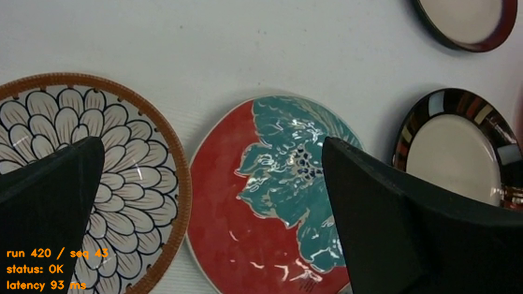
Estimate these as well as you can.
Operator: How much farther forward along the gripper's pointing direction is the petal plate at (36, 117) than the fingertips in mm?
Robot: 98 millimeters ahead.
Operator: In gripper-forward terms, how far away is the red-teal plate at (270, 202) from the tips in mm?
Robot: 74 millimeters forward.
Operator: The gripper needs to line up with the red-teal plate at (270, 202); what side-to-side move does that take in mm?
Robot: Close to 51 millimeters to the right.
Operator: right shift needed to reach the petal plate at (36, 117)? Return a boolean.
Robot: False
